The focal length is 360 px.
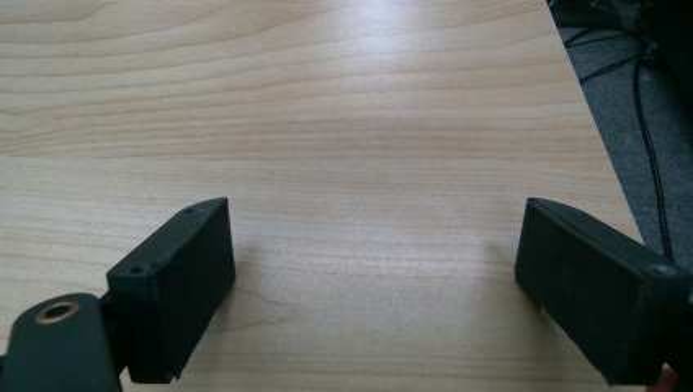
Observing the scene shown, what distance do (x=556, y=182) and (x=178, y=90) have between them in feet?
0.46

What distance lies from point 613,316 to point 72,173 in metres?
0.15

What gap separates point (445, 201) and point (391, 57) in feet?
0.22

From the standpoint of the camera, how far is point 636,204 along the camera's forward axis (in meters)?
0.88

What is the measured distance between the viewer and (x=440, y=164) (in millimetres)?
119

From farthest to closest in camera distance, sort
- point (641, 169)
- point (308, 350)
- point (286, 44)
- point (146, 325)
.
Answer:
1. point (641, 169)
2. point (286, 44)
3. point (308, 350)
4. point (146, 325)

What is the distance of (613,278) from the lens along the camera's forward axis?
0.06 m

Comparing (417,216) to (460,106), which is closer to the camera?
(417,216)

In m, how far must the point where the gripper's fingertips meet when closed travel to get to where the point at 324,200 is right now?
0.02

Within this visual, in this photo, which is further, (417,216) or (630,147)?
(630,147)

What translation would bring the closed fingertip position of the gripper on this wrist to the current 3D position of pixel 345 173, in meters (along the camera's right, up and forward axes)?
(-0.009, 0.016, 0.005)

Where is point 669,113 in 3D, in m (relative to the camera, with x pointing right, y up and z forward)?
(0.939, 0.242, 1.020)

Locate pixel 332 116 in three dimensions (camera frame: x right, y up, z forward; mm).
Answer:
(-4, 29, 128)

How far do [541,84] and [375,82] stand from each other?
6.5cm

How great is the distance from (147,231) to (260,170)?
0.04m

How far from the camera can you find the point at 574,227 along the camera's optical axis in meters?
0.07

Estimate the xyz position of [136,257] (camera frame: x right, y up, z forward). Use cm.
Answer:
(-3.8, -1.1, 6.4)

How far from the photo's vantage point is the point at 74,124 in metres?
0.13

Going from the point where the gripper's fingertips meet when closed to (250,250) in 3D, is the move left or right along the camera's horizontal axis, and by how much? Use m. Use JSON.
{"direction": "left", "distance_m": 0.037}

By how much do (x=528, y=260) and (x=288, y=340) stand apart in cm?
6.4

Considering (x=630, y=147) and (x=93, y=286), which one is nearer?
(x=93, y=286)

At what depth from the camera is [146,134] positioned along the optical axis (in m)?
0.12

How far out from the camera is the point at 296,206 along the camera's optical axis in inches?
4.39

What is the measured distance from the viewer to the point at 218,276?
0.267 feet

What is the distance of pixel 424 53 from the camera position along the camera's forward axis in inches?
5.67

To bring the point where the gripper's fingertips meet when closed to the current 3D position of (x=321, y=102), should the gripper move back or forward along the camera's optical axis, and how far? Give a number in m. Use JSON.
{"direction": "forward", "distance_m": 0.019}

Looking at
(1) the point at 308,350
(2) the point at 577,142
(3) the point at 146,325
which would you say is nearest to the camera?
(3) the point at 146,325
